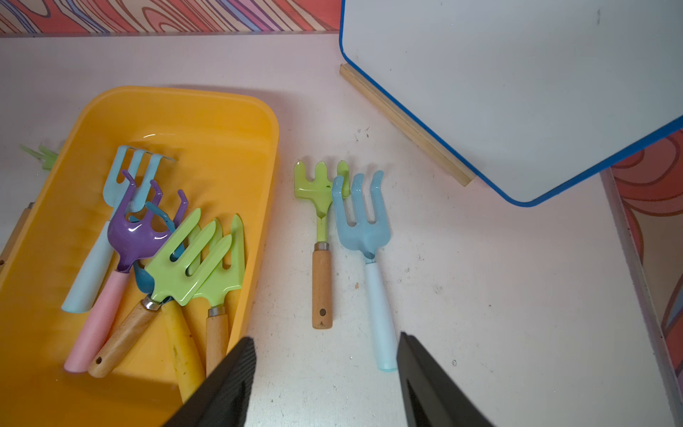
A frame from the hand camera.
Find: distance between gripper tips and the blue rake seen at (364, 225).
A: 4.0in
B: 8.2in
C: 16.6in
B
Which way, and how far, should the hand shift sideways to be centered on the green rake seen at (320, 206)?
left: 0.6in
how much further forward from fingertips to the green rake seen at (320, 206)
A: 4.9in
B: 8.4in
B
